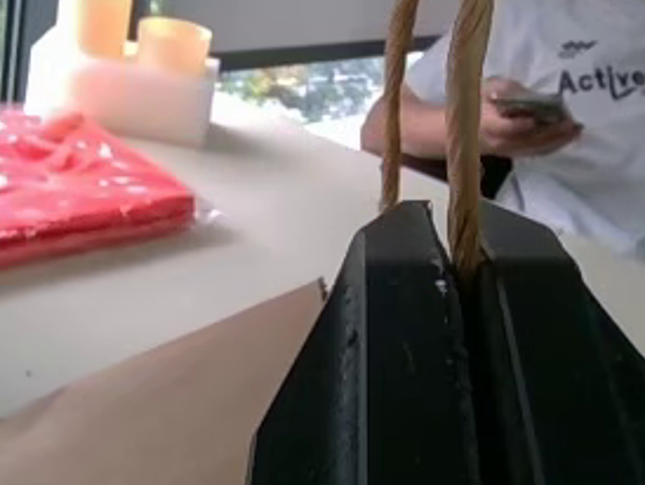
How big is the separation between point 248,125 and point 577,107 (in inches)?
16.78

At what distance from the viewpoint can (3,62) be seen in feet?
3.712

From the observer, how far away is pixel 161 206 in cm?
58.5

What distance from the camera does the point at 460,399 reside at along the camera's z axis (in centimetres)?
6.5

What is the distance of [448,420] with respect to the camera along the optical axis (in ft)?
0.206

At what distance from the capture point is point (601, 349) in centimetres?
7.0

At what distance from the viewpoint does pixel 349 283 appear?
7.8 centimetres

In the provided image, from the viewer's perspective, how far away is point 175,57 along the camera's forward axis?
2.378 ft

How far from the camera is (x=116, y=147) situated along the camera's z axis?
0.650 metres

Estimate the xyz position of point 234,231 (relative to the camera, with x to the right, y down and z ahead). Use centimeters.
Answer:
(-5.8, -0.8, 62.2)

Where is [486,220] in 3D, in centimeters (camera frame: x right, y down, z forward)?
(1.5, -0.2, 8.7)

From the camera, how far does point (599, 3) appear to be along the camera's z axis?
106.9cm

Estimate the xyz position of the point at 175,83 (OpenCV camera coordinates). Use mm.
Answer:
(-114, -124, 718)
